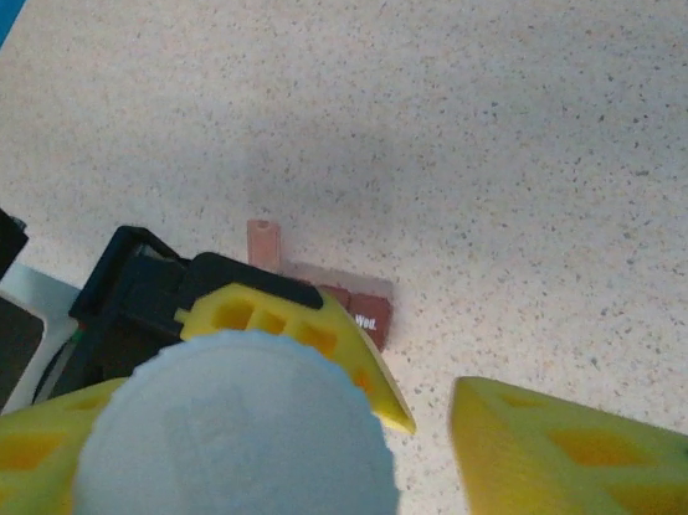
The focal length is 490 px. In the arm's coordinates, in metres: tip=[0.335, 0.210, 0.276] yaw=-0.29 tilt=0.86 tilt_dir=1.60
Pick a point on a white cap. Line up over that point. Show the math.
White cap: pixel (236, 428)
Spot straight below the gripper: (299, 402)
Gap right in the image ~ 0.003 m
Gap up in the image ~ -0.002 m
Image right, in the arm's axes = (cos(yaw), sin(yaw)) = (cos(-0.29), sin(-0.29)) = (0.958, -0.286)
Image up, in the arm's axes = (-sin(yaw), cos(yaw)) = (0.286, 0.958)
Move = gap right * image right + gap up * image up = 0.003 * (0.958, -0.286) + (-0.002) * (0.286, 0.958) = (0.002, -0.003) m
New position = tip + move = (0.335, 0.210) + (0.002, -0.003) = (0.337, 0.207) m
Distance to move = sqrt(0.002**2 + (-0.003)**2) = 0.004 m
Lined up before the move (within 0.02 m)? 0.004 < 0.02, so yes
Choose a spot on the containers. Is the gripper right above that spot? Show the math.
Containers: pixel (373, 313)
Spot straight below the gripper: (299, 402)
Gap right in the image ~ -0.031 m (measured in the arm's xy plane; from this camera angle, the point appears right of the landing spot)
Gap up in the image ~ 0.055 m
Image right, in the arm's axes = (cos(yaw), sin(yaw)) = (cos(-0.29), sin(-0.29)) = (0.958, -0.286)
Image up, in the arm's axes = (-sin(yaw), cos(yaw)) = (0.286, 0.958)
Move = gap right * image right + gap up * image up = -0.031 * (0.958, -0.286) + 0.055 * (0.286, 0.958) = (-0.014, 0.062) m
New position = tip + move = (0.335, 0.210) + (-0.014, 0.062) = (0.321, 0.272) m
Distance to move = sqrt((-0.014)**2 + 0.062**2) = 0.064 m
Lined up (within 0.02 m)? 0.064 >= 0.02, so no
